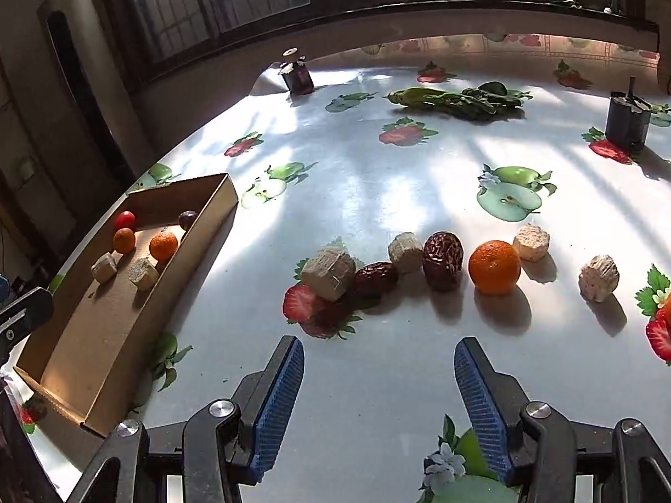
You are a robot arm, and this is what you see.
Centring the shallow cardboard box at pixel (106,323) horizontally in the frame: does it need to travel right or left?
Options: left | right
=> right
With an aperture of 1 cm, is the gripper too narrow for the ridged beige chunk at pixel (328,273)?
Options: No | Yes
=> Yes
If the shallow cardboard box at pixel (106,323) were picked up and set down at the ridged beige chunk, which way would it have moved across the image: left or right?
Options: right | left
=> right
